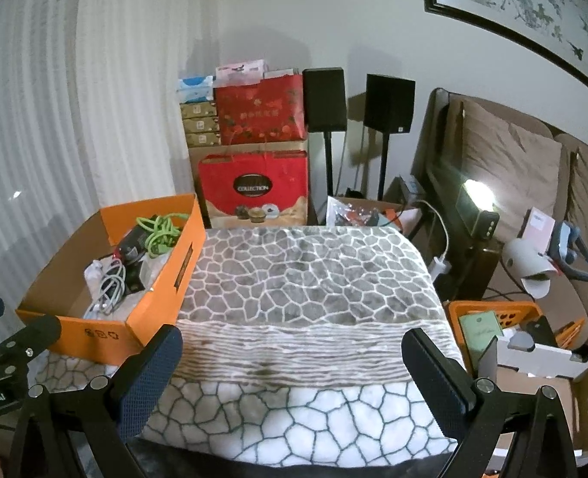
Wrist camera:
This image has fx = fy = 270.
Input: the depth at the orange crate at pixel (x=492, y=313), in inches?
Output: roughly 14.6 in
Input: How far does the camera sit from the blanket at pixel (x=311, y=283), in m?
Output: roughly 0.390 m
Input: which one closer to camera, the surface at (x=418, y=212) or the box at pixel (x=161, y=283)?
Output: the box at pixel (x=161, y=283)
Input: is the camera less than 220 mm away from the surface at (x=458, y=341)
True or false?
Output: false
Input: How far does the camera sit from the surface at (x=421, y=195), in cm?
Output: roughly 93.2 cm
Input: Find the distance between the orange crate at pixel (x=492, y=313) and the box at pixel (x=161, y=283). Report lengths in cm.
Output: roughly 53.4 cm
